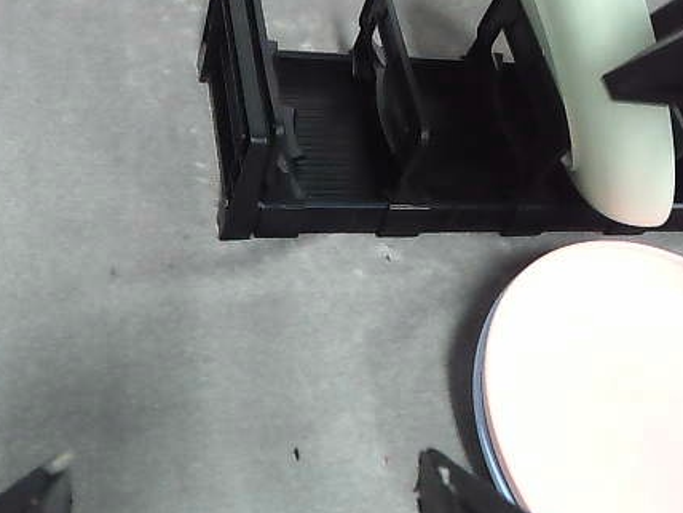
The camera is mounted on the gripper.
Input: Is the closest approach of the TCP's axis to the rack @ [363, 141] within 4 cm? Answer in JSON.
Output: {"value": false}
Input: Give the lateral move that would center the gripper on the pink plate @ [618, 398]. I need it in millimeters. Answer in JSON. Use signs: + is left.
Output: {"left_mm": -189}
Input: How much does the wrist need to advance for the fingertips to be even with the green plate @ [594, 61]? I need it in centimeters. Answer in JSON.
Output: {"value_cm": 20.0}
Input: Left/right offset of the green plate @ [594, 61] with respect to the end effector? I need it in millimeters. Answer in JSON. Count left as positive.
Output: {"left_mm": -137}
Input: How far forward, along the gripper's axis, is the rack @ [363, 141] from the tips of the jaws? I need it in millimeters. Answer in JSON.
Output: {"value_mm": 316}
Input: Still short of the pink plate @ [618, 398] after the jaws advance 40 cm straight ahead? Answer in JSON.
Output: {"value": false}
